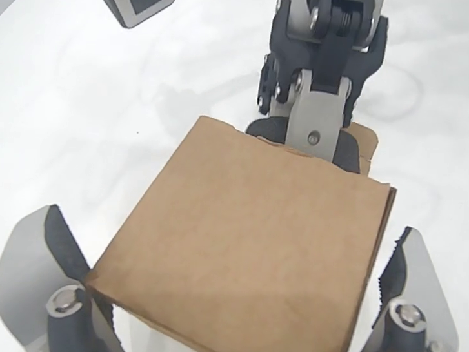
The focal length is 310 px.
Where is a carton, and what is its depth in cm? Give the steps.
Location: (249, 251)
Edges: (157, 175), (366, 284)
Apparent size = √((366 - 157)² + (284 - 175)²) = 236 px
Physical size ≈ 8.2 cm
Depth = focal length · physical size / apparent size = 310 · 8.2 / 236 = 10.8 cm
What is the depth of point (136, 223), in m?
0.106
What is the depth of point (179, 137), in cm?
23.1
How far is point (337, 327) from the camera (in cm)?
9.1
